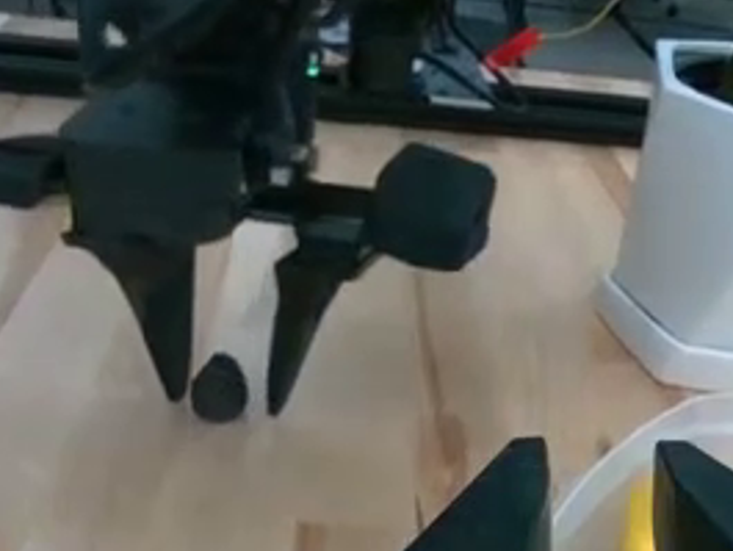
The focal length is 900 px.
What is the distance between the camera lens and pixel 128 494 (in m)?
0.342

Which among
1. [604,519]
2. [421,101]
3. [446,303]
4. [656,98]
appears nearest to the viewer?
[604,519]

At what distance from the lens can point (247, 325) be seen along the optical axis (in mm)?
445

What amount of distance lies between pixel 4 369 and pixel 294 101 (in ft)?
0.574

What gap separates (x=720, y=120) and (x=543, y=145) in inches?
13.18

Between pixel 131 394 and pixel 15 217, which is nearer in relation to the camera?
pixel 131 394

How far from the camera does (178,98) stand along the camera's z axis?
309 millimetres

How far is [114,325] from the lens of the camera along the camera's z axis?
0.437m

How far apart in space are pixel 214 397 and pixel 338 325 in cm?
8.9

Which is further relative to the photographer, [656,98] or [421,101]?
[421,101]

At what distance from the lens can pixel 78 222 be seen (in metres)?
0.309

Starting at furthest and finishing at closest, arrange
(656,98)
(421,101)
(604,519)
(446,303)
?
(421,101) > (446,303) > (656,98) > (604,519)

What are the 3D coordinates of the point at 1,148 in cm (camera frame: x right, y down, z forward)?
(-12.4, -4.4, 34.7)

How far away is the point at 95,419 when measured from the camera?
379 millimetres

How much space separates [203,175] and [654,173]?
208mm

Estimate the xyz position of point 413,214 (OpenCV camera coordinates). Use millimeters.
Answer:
(17, -21, 320)

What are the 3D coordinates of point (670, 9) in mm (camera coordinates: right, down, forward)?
(1415, -1243, 4100)

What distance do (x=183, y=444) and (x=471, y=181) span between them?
0.151 m

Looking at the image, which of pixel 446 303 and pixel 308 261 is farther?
pixel 446 303

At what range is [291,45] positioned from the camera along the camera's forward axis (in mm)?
305

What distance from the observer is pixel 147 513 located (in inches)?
13.15

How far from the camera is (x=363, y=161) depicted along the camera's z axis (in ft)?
2.053
